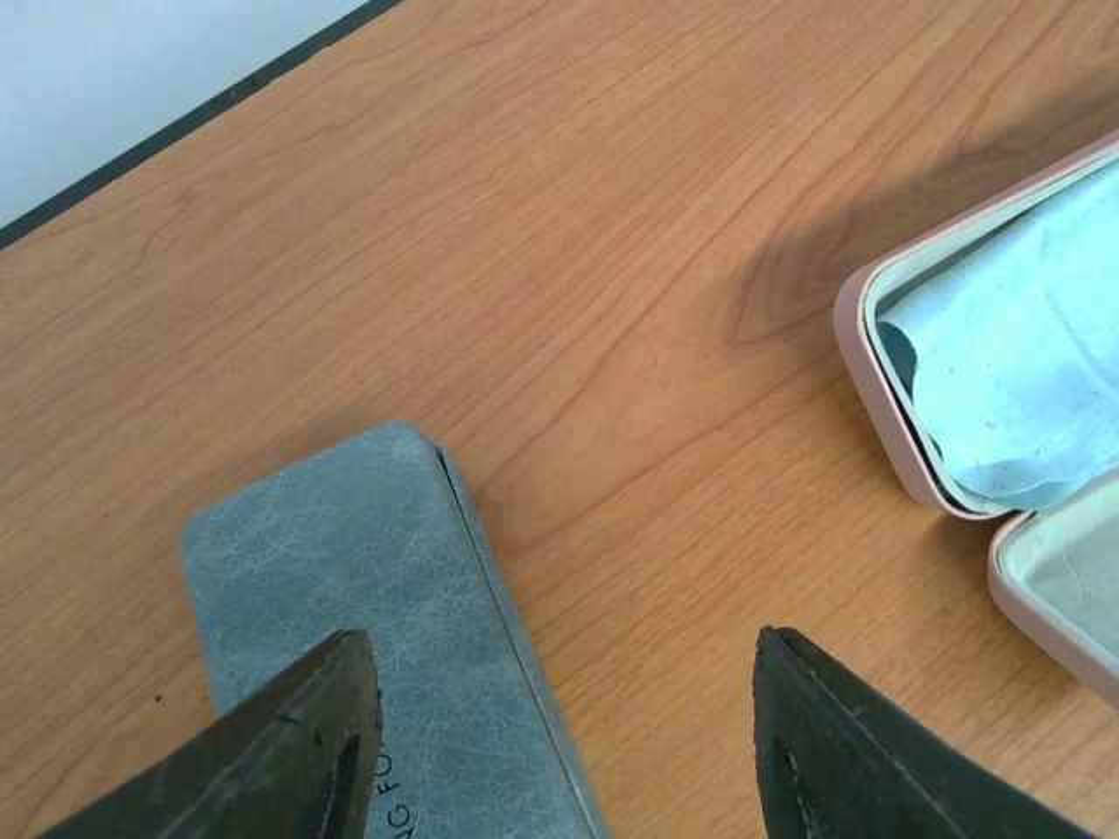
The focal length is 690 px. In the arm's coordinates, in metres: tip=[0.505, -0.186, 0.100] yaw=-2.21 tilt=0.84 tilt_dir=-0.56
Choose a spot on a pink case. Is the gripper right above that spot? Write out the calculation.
Pink case: at (1090, 654)
Where the gripper would land: (594, 691)
Gap right in the image ≈ 0.107 m
Gap up in the image ≈ 0.006 m
Image right, in the arm's axes = (cos(yaw), sin(yaw)) = (cos(-2.21), sin(-2.21)) = (-0.597, -0.803)
Image up, in the arm's axes = (-sin(yaw), cos(yaw)) = (0.803, -0.597)
Move = gap right * image right + gap up * image up = 0.107 * (-0.597, -0.803) + 0.006 * (0.803, -0.597) = (-0.059, -0.090) m
Goal = tip + move = (0.505, -0.186) + (-0.059, -0.090) = (0.446, -0.276) m
Distance to move = sqrt((-0.059)^2 + (-0.090)^2) = 0.108 m
Lined up (within 0.02 m)? 0.108 >= 0.02, so no
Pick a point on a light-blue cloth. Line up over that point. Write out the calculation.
Light-blue cloth: at (1011, 332)
Where the gripper would land: (594, 691)
Gap right in the image ≈ 0.110 m
Gap up in the image ≈ 0.083 m
Image right, in the arm's axes = (cos(yaw), sin(yaw)) = (cos(-2.21), sin(-2.21)) = (-0.597, -0.803)
Image up, in the arm's axes = (-sin(yaw), cos(yaw)) = (0.803, -0.597)
Move = gap right * image right + gap up * image up = 0.110 * (-0.597, -0.803) + 0.083 * (0.803, -0.597) = (0.001, -0.138) m
Goal = tip + move = (0.505, -0.186) + (0.001, -0.138) = (0.506, -0.324) m
Distance to move = sqrt(0.001^2 + (-0.138)^2) = 0.138 m
Lined up to begin with (within 0.02 m)? 0.138 >= 0.02, so no
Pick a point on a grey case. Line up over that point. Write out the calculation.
Grey case: at (362, 537)
Where the gripper would land: (594, 691)
Gap right in the image ≈ -0.051 m
Gap up in the image ≈ 0.032 m
Image right, in the arm's axes = (cos(yaw), sin(yaw)) = (cos(-2.21), sin(-2.21)) = (-0.597, -0.803)
Image up, in the arm's axes = (-sin(yaw), cos(yaw)) = (0.803, -0.597)
Move = gap right * image right + gap up * image up = -0.051 * (-0.597, -0.803) + 0.032 * (0.803, -0.597) = (0.056, 0.022) m
Goal = tip + move = (0.505, -0.186) + (0.056, 0.022) = (0.561, -0.164) m
Distance to move = sqrt(0.056^2 + 0.022^2) = 0.060 m
Lined up to begin with (within 0.02 m)? 0.060 >= 0.02, so no
